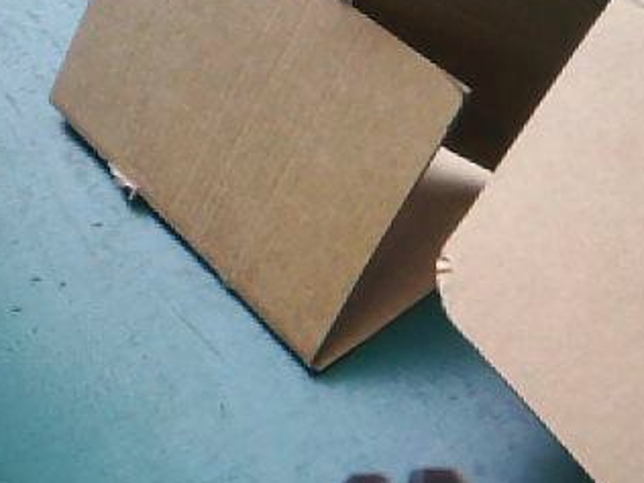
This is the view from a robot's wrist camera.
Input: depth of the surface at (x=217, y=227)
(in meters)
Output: I'd estimate 0.347 meters.
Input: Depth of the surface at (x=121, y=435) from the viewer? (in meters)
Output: Maybe 0.311 meters.
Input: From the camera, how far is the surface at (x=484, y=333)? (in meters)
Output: Looks like 0.216 meters.
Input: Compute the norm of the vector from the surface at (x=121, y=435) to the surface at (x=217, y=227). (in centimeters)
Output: 7.8 centimeters or so.
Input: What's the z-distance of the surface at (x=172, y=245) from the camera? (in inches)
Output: It's about 14.3 inches away.
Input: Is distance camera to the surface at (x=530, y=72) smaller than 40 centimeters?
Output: yes
